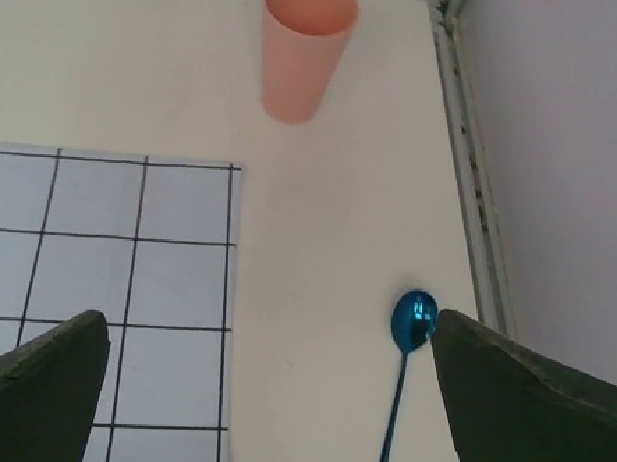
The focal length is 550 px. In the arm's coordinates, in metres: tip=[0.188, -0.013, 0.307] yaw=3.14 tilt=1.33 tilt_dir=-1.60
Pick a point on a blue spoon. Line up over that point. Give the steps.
Blue spoon: pixel (415, 313)
Going straight down, the gripper lands at: (231, 444)
Error right in the picture ≈ 0.154 m
Error up in the picture ≈ 0.106 m
Picture right, in the arm's axes = (cos(yaw), sin(yaw)) = (cos(3.14), sin(3.14)) = (-1.000, 0.002)
Picture up, in the arm's axes = (-sin(yaw), cos(yaw)) = (-0.002, -1.000)
Move = error right * picture right + error up * picture up = 0.154 * (-1.000, 0.002) + 0.106 * (-0.002, -1.000) = (-0.154, -0.106) m
Target = tip + move = (0.188, -0.013) + (-0.154, -0.106) = (0.034, -0.119) m
Distance to move = sqrt((-0.154)^2 + (-0.106)^2) = 0.187 m
Lined up already (within 0.02 m)? 0.187 >= 0.02, so no
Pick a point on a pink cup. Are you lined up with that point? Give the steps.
Pink cup: pixel (309, 14)
Going straight down, the gripper lands at: (231, 444)
Error right in the picture ≈ 0.060 m
Error up in the picture ≈ 0.383 m
Picture right, in the arm's axes = (cos(yaw), sin(yaw)) = (cos(3.14), sin(3.14)) = (-1.000, 0.002)
Picture up, in the arm's axes = (-sin(yaw), cos(yaw)) = (-0.002, -1.000)
Move = error right * picture right + error up * picture up = 0.060 * (-1.000, 0.002) + 0.383 * (-0.002, -1.000) = (-0.061, -0.383) m
Target = tip + move = (0.188, -0.013) + (-0.061, -0.383) = (0.127, -0.396) m
Distance to move = sqrt((-0.061)^2 + (-0.383)^2) = 0.388 m
Lined up (within 0.02 m)? 0.388 >= 0.02, so no
